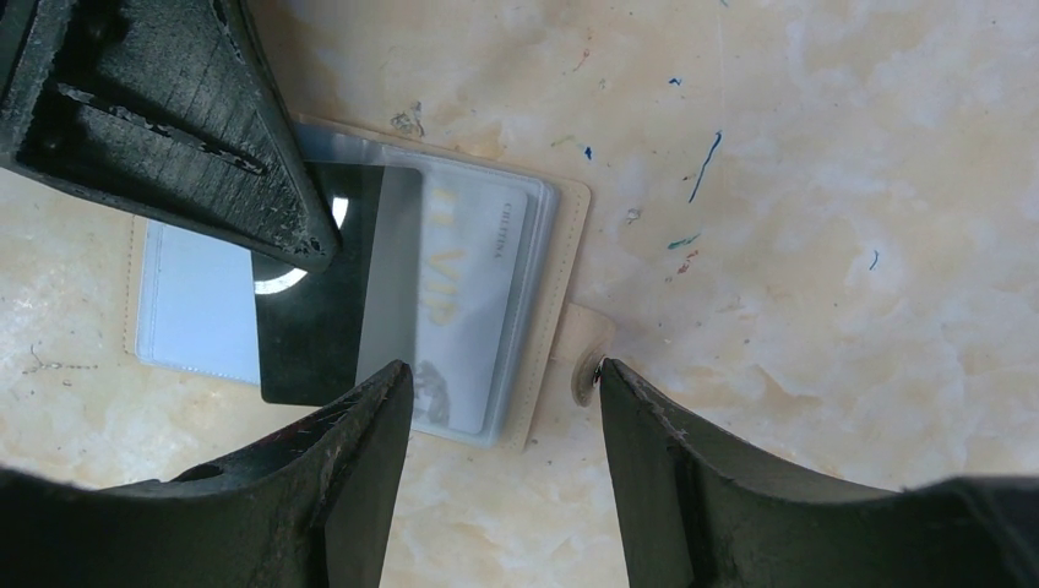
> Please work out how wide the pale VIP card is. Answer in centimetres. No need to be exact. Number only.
3
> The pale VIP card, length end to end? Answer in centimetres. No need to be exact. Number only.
8
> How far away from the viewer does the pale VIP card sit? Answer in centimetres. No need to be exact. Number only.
17
